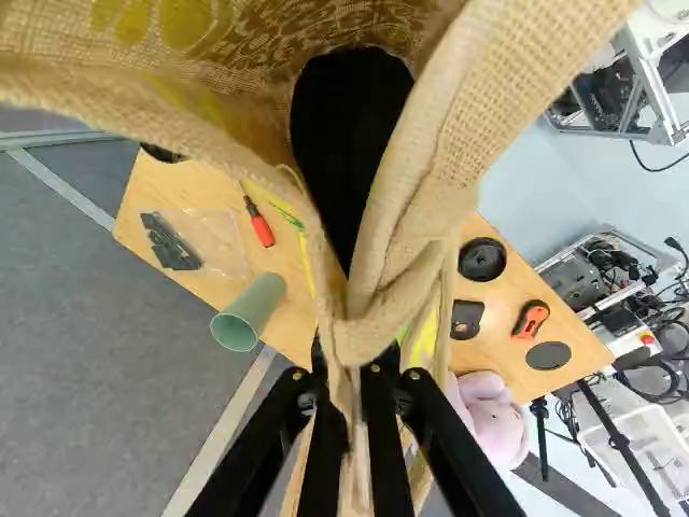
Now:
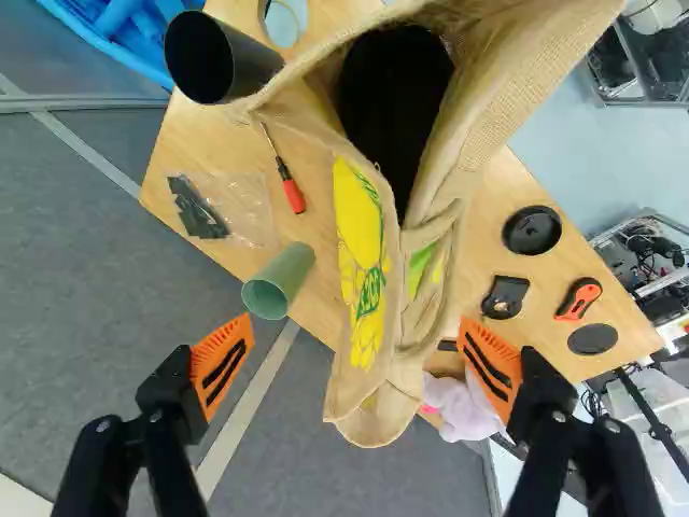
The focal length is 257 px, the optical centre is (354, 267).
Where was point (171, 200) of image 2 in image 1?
[145, 235]
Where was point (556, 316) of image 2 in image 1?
[511, 335]
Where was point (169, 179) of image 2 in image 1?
[142, 215]
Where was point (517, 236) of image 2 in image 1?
[469, 264]
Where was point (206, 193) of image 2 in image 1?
[178, 228]
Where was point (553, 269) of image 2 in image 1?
[505, 293]
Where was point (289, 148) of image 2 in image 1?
[256, 187]
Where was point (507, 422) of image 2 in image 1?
moved
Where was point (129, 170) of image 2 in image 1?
[103, 203]
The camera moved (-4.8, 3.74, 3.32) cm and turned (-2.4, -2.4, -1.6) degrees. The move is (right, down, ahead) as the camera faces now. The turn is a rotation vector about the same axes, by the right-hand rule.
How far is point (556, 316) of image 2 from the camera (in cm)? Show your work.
In image 1: (511, 335)
Lens distortion: small
Without the rotation = (511, 335) rotated by (2.4, 2.4, 1.6) degrees = (523, 330)
Parallax in x = 523 − 556 = -33 px
Pixels from centre = 523 − 354 = 169 px
Depth = (focal length × move right − pixels from centre × move ahead) / parallax = (257 × (-4.8) − 169 × 3.32) / (-33) = (-1233.6 − 561.08) / (-33) = -1794.68 / (-33) = 54.4 cm
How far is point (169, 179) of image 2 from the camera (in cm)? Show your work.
In image 1: (142, 215)
Lens distortion: small
Without the rotation = (142, 215) rotated by (2.4, 2.4, 1.6) degrees = (159, 200)
Parallax in y = 200 − 179 = 21 px
Pixels from centre = 200 − 267 = -67 px
Depth = (focal length × move down − pixels from centre × move ahead) / parallax = (257 × 3.74 − (-67) × 3.32) / 21 = (961.18 − (-222.44)) / 21 = 1183.62 / 21 = 56.4 cm
